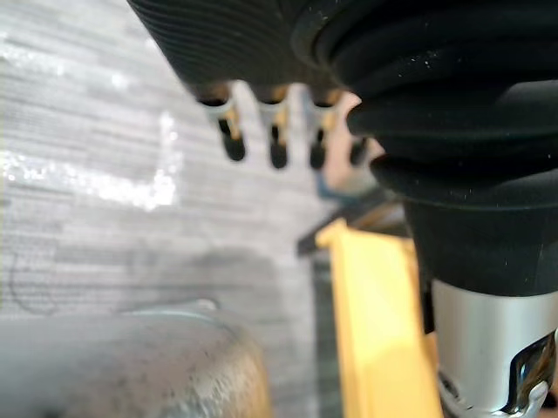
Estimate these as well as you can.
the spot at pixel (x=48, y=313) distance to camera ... 15.4 inches.
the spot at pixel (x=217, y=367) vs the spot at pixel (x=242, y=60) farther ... The spot at pixel (x=217, y=367).
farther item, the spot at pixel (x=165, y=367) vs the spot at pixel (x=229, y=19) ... The spot at pixel (x=165, y=367).
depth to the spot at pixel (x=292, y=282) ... 22.7 inches.
